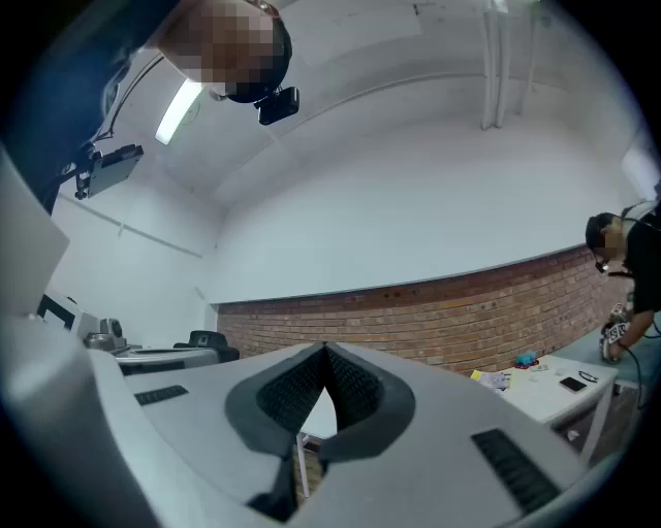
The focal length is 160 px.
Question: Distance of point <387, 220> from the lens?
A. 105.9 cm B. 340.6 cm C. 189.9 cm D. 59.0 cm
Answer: A.

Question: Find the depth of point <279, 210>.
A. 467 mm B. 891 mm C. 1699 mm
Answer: C.

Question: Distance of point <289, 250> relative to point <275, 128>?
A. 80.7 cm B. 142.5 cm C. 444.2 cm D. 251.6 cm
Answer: B.

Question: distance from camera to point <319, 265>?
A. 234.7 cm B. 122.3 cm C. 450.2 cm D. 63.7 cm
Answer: B.

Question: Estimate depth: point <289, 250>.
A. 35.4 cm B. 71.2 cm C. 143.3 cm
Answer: C.

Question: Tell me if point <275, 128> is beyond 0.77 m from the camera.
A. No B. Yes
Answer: B.

